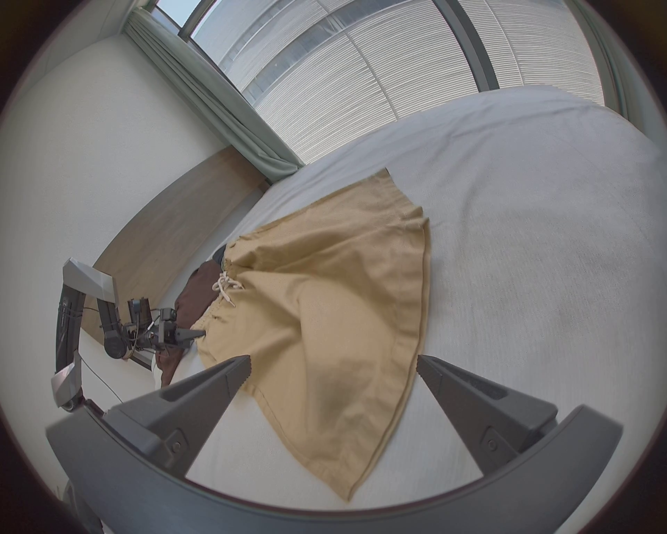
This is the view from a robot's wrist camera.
Please report the distance between the lens and point (272,192). (in cm) Round it.
Answer:
104 centimeters
Which is closer to the camera if you compare point (268,280) and point (337,143)?
Answer:
point (268,280)
how far away is point (367,197) from the camera in this shot
(in cm) Round it.
Answer:
31 centimeters
What's the length of the vector from point (228,230) to point (337,143)? (in cm) Round it.
Answer:
93 centimeters
How far is point (324,364) from where the picture was taken? (in cm) Round it.
Answer:
14 centimeters
Check whether the distance from the camera to point (228,230) exceeds 200 centimeters. Yes or no?
Answer:
no
What's the distance to point (412,137) from the camera position? (in cm) Round it.
Answer:
43 centimeters
In three-dimensional space, how far apart are point (367,197) and point (412,137)? (in cm) Round it.
Answer:
32 centimeters
